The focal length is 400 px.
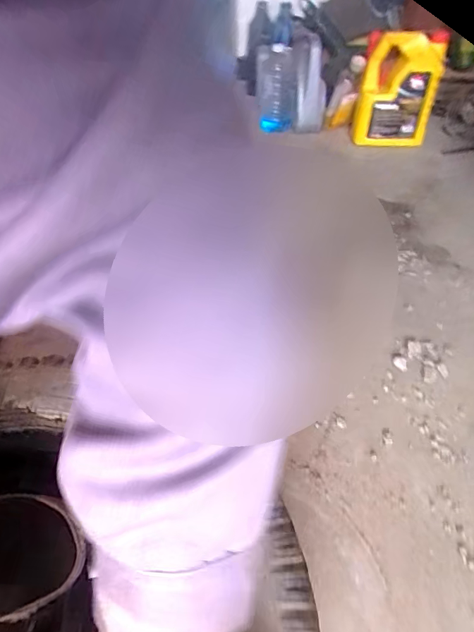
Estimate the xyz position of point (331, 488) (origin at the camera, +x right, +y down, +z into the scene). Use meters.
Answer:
(0.120, 0.218, 0.510)

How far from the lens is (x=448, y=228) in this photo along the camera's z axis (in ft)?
3.131

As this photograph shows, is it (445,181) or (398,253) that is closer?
(398,253)

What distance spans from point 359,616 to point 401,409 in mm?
273

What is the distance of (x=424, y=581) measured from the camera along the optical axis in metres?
0.435

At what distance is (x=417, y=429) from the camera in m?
0.568

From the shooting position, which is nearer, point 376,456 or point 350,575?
point 350,575

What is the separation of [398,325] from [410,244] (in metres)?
0.278

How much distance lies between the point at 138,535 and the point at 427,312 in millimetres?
707

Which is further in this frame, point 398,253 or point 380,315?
point 398,253

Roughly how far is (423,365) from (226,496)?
1.872 feet

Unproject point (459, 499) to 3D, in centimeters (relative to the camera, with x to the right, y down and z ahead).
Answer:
(27.5, 22.7, 49.9)

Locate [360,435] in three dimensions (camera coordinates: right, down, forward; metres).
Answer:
(0.173, 0.167, 0.562)

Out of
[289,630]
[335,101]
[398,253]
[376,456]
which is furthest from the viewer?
[335,101]

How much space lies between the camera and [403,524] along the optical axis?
480 millimetres

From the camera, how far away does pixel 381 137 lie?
1.326 meters

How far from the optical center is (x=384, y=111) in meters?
1.263

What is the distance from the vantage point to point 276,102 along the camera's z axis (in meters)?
1.449

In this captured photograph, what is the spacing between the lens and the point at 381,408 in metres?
0.596

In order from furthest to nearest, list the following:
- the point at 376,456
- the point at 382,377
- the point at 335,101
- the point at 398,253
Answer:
the point at 335,101
the point at 398,253
the point at 382,377
the point at 376,456

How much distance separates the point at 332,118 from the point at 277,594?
1.382 metres

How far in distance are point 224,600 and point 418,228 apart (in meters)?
0.947

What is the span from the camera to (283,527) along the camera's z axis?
1.185ft
